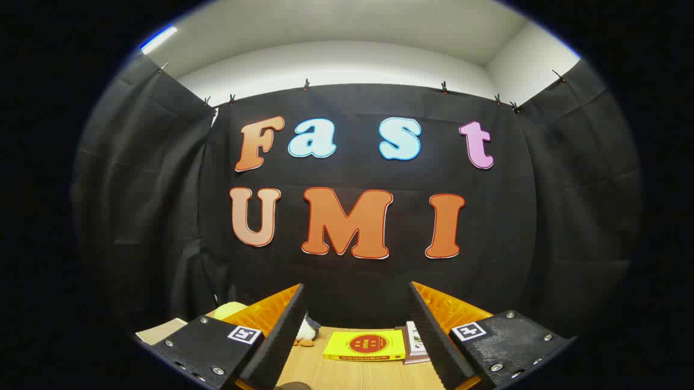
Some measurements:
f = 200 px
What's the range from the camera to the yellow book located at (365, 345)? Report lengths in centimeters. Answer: Around 44.2 centimeters.
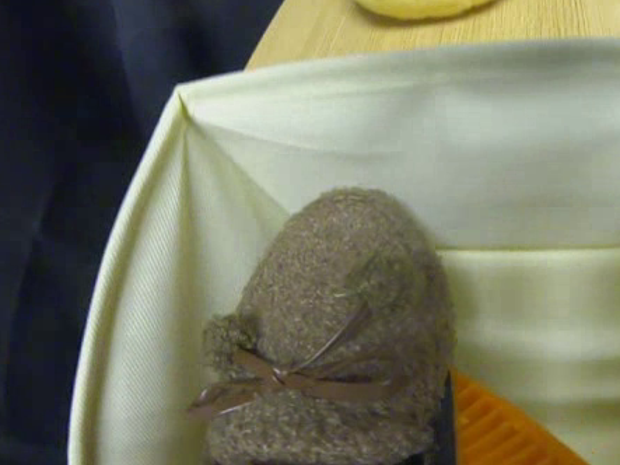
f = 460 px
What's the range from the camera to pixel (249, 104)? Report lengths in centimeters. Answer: Around 15.3 centimeters.
